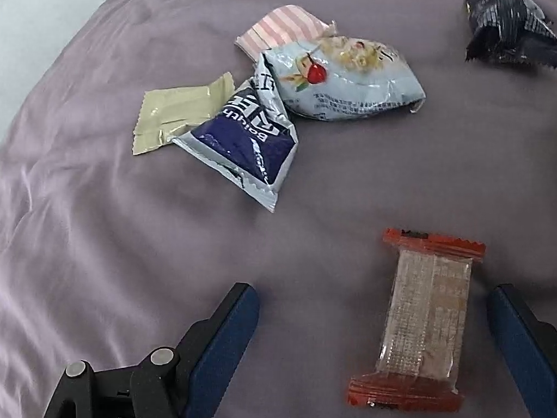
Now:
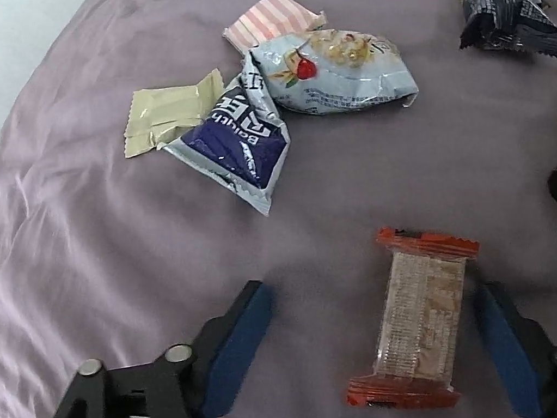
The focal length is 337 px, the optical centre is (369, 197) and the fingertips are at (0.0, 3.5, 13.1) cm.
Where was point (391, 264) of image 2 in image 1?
[397, 261]
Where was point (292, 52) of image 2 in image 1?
[303, 56]
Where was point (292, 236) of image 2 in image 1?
[296, 234]
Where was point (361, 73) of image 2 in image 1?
[370, 79]
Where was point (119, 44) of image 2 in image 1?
[131, 49]
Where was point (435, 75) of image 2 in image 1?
[441, 83]
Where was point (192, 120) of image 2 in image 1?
[202, 119]
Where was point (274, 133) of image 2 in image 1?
[283, 133]
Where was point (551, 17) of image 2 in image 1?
[555, 31]
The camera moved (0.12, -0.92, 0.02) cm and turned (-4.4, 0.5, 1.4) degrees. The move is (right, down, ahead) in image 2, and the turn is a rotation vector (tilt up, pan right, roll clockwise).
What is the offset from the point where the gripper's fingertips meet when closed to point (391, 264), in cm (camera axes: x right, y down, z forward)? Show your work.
Same point in image 1: (397, 261)
Lens distortion: small
With the camera's turn undone = (397, 261) rotated by (4.4, -0.5, -1.4) degrees = (395, 234)
Parallax in y = 234 − 264 = -30 px
Pixels from centre = 234 − 197 = 37 px
Depth = (focal length × move down − pixels from centre × move ahead) ÷ parallax = (337 × (-0.92) − 37 × 0.02) ÷ (-30) = (-310.04 − 0.74) ÷ (-30) = -310.78 ÷ (-30) = 10.4 cm
Right of the camera = (x − centre x) × depth ÷ focal length = (391 − 369) × 10.4 ÷ 337 = 0.7 cm
Down from the camera = (y − centre y) × depth ÷ focal length = (264 − 197) × 10.4 ÷ 337 = 2.1 cm
Offset = (right, down, depth) − fingertips = (0.7, 2.1, 10.4) − (0.0, 3.5, 13.1) = (0.7, -1.4, -2.7) cm
Between the fingers? no
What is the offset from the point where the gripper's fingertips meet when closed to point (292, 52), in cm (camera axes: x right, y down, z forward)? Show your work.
Same point in image 1: (303, 56)
Lens distortion: large, but it has little effect on this depth
With the camera's turn undone = (303, 56) rotated by (4.4, -0.5, -1.4) degrees = (294, 26)
Parallax in y = 26 − 52 = -26 px
Pixels from centre = 26 − 197 = -171 px
Depth = (focal length × move down − pixels from centre × move ahead) ÷ parallax = (337 × (-0.92) − (-171) × 0.02) ÷ (-26) = (-310.04 − (-3.42)) ÷ (-26) = -306.62 ÷ (-26) = 11.8 cm
Right of the camera ≈ -3.0 cm
Down from the camera ≈ -5.5 cm
Offset = (right, down, depth) − fingertips = (-3.0, -5.5, 11.8) − (0.0, 3.5, 13.1) = (-3.0, -9.0, -1.3) cm
Between the fingers? no
